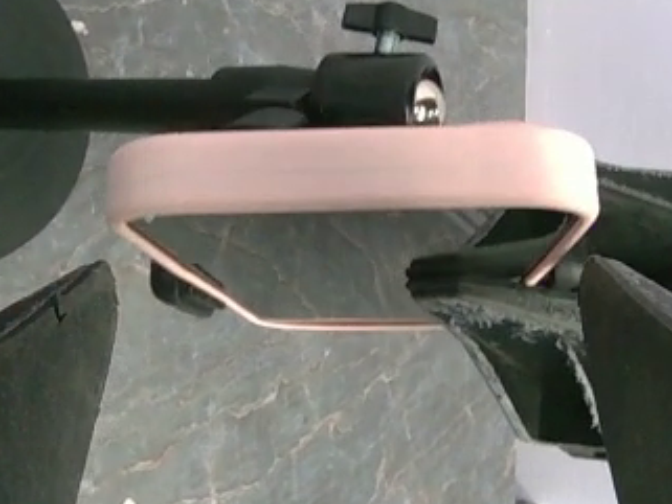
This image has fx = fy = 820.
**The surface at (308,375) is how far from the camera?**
0.475 m

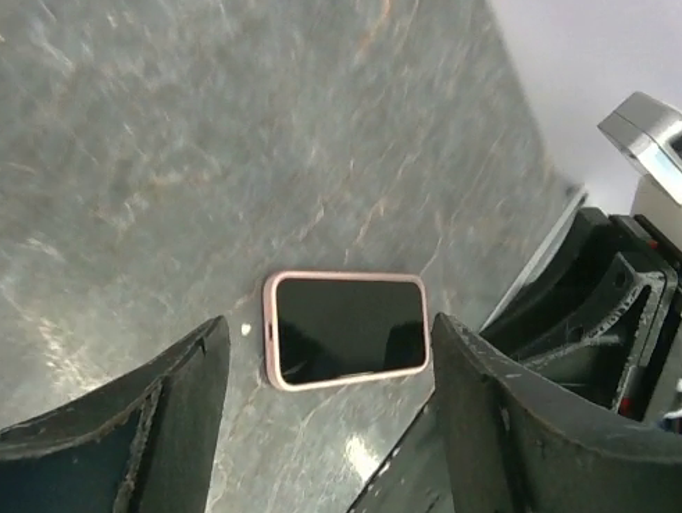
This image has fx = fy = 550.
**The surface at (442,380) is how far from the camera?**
0.130 m

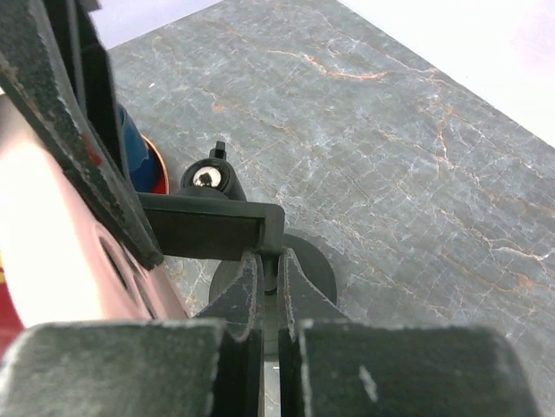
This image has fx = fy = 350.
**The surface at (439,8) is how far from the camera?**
0.438 m

